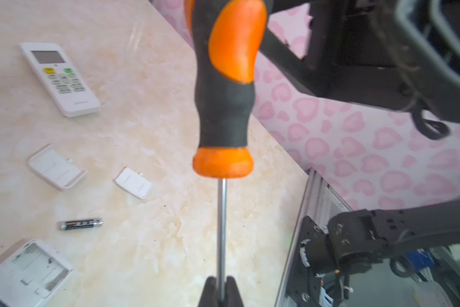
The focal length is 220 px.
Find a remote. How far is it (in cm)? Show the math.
Position in the image: (74, 99)
Endpoints: (35, 42), (84, 114)
Size in the image = √((84 - 35)² + (114 - 42)²) = 87 px
Actual size ≈ 13.5 cm
Distance = focal length × actual size / size in the image = 220 × 13.5 / 87 = 34.1 cm
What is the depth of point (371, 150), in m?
0.610
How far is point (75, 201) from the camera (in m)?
0.276
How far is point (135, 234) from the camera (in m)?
0.296
